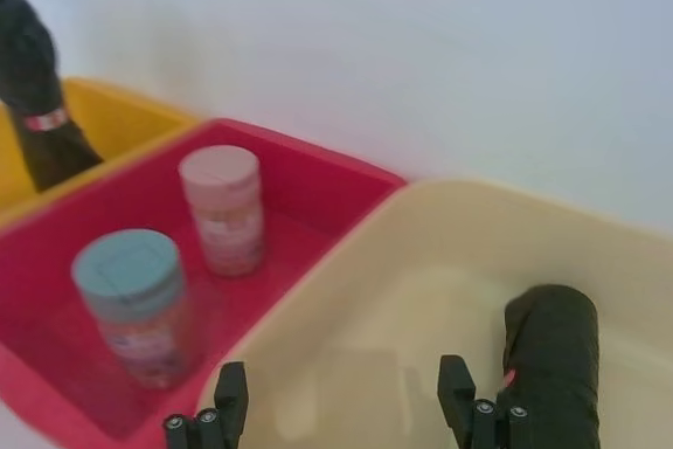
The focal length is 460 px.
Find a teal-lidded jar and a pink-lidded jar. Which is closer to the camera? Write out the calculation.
Teal-lidded jar: at (129, 274), depth ~ 21.9 cm
Pink-lidded jar: at (220, 174), depth ~ 28.6 cm
Comparison: 21.9 < 28.6
Closer to the camera: teal-lidded jar
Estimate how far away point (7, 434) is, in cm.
25.0
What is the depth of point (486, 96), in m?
0.28
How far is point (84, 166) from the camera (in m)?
0.35
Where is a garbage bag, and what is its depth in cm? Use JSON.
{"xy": [7, 40], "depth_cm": 27.8}
